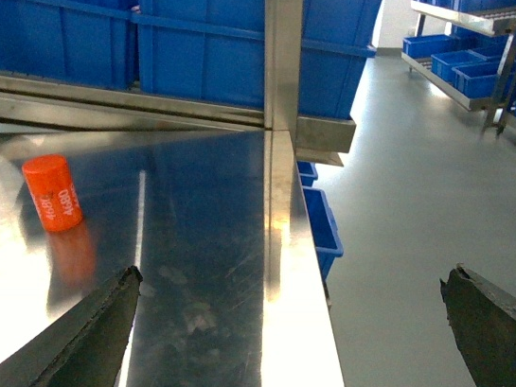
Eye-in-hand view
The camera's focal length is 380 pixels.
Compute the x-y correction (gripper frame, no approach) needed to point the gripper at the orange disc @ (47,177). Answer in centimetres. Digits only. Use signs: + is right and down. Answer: -24.8, 12.9
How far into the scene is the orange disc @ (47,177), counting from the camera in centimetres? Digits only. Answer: 42.9
